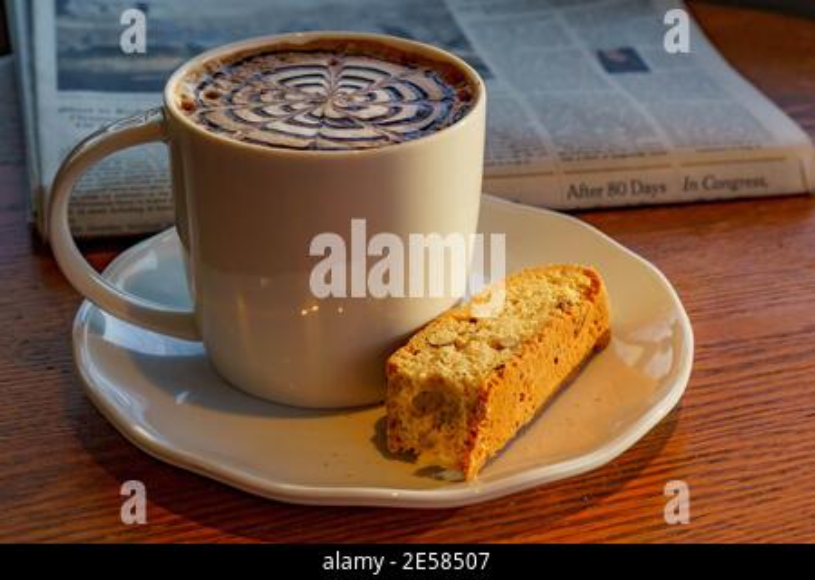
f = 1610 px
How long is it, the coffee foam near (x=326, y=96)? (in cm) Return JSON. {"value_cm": 8.0}
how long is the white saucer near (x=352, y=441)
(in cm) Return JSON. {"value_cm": 15.7}
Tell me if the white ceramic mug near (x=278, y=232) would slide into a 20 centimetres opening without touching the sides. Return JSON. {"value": true}
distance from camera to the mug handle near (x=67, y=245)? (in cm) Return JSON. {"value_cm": 44.6}
